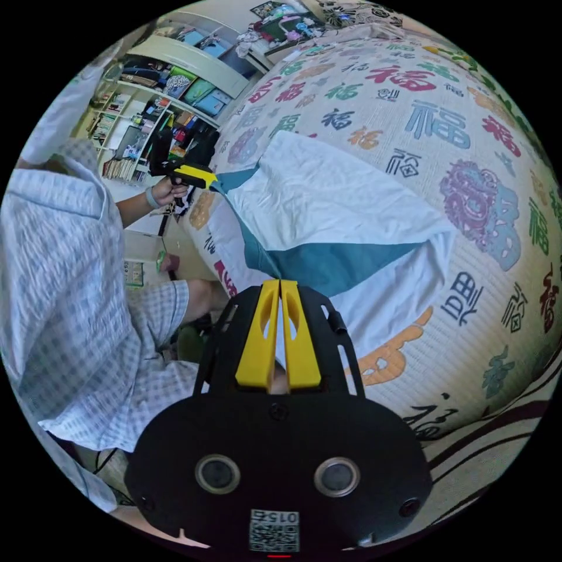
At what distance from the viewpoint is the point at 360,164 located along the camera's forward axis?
226 mm

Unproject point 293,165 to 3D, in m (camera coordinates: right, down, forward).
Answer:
(0.023, -0.268, 0.310)

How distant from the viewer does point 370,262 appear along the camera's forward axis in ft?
0.715

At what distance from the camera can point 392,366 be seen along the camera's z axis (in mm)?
198

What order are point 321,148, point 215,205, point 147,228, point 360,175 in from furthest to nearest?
point 147,228 > point 215,205 > point 321,148 > point 360,175

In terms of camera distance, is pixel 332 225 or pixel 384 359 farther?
pixel 332 225

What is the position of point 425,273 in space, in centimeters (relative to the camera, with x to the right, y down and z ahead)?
(19.8, -1.8, 17.7)

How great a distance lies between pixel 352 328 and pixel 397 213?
0.191m

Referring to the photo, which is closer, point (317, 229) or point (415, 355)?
point (415, 355)

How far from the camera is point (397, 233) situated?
20.1 centimetres

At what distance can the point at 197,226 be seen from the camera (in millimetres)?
565

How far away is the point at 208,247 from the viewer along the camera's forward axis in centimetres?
49.8

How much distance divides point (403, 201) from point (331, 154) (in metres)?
0.171

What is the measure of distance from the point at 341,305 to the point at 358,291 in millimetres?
35

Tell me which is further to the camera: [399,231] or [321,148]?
[321,148]

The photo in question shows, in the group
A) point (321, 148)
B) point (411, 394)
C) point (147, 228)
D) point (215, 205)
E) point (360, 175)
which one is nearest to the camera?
point (411, 394)

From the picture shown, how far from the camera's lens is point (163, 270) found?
1773 mm

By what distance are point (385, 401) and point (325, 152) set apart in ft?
1.540

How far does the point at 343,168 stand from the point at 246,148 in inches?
14.90

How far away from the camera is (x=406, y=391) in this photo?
0.179 metres

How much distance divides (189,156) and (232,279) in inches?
33.00

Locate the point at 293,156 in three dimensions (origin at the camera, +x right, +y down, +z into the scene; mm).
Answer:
(24, -299, 311)

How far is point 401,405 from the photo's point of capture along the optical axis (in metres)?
0.179
